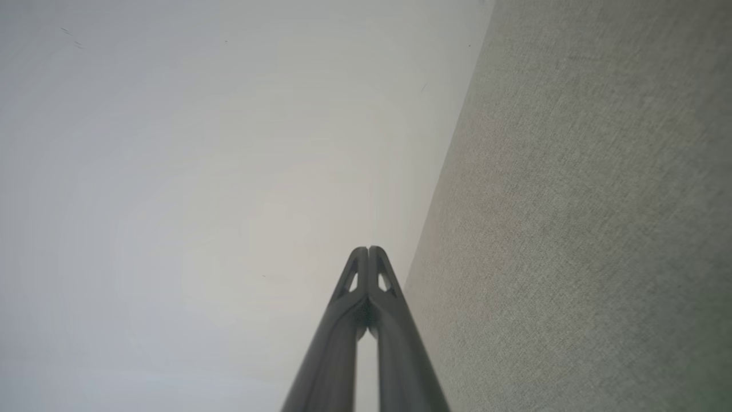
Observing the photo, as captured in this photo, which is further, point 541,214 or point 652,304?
point 541,214

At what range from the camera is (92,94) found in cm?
41.8

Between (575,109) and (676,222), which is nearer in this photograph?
(676,222)

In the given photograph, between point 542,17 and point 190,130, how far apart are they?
1.645 feet

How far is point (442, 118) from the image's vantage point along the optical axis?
51.6 centimetres

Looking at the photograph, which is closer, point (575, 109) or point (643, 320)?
point (643, 320)

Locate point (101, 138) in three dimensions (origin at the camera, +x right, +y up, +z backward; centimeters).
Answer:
(-43.7, 11.3, -44.8)

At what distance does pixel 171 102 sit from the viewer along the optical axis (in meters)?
0.442

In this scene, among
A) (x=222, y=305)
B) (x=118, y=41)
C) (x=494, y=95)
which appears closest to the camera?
(x=494, y=95)

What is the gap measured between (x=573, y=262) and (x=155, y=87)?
1.863ft

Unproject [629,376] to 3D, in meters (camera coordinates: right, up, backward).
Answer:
(0.120, -0.077, -0.120)

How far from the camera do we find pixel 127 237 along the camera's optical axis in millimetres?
527

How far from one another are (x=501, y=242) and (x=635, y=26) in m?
0.151

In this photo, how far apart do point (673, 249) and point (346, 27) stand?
479 millimetres

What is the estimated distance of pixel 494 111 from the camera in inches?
10.24

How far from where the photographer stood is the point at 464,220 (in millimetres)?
292

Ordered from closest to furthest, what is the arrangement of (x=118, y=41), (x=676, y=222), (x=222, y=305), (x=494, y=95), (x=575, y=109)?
(x=676, y=222) → (x=575, y=109) → (x=494, y=95) → (x=118, y=41) → (x=222, y=305)

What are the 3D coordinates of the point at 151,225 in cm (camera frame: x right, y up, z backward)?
(-40.5, -3.5, -52.3)

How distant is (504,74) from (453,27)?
0.285 meters

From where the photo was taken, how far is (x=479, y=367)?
0.234 m

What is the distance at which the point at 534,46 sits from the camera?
209 mm

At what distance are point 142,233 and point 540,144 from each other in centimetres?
65.0

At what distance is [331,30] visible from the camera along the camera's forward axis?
441 mm
